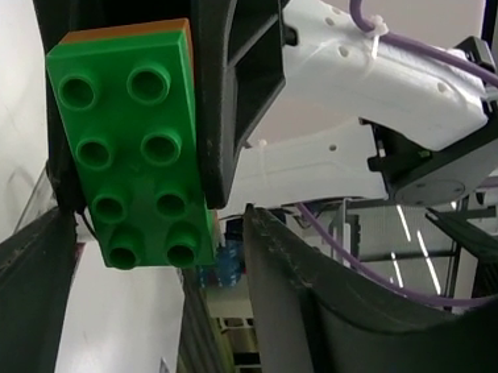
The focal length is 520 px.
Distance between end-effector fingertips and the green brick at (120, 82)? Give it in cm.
4.8 cm.
